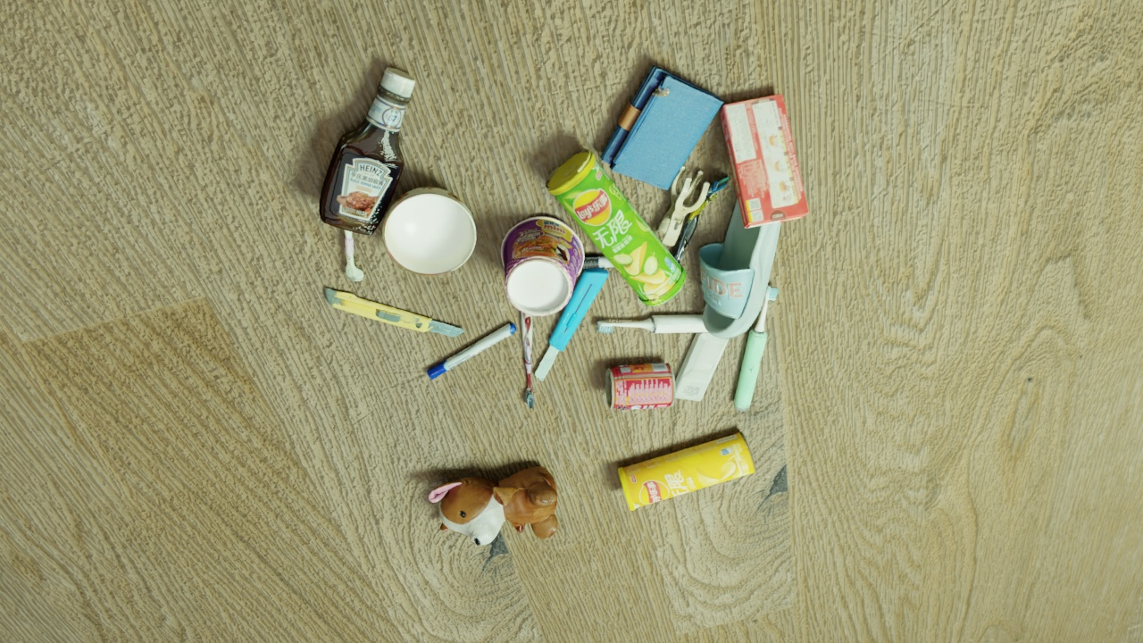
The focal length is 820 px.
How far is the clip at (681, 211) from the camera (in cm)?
107.0
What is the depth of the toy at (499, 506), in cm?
129.0
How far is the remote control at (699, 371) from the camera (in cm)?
123.0
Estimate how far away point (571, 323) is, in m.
1.153
